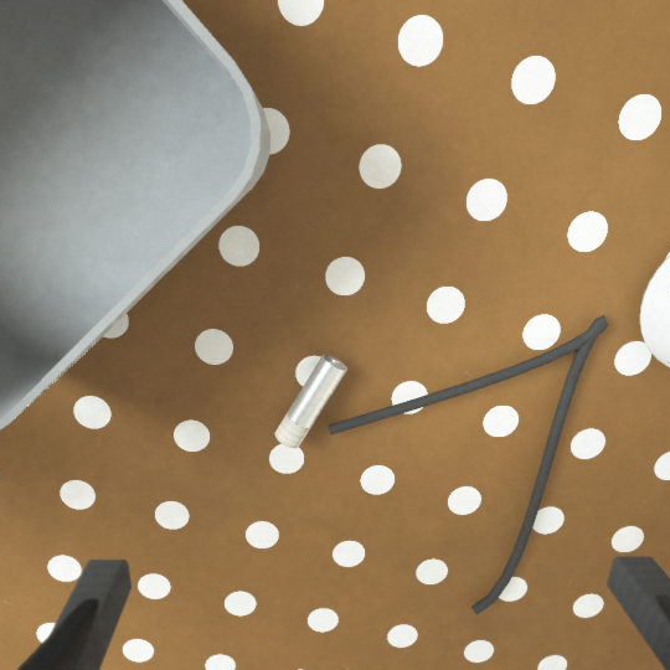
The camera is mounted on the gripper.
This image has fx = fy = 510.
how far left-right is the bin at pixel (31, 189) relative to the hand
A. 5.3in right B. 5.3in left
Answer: B
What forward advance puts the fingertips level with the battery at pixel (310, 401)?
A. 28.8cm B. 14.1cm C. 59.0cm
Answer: B
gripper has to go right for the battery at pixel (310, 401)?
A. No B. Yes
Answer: A
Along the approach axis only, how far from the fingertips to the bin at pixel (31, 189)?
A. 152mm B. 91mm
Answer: A
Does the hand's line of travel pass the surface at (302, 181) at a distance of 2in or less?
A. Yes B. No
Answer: B
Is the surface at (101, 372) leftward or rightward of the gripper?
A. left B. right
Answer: A
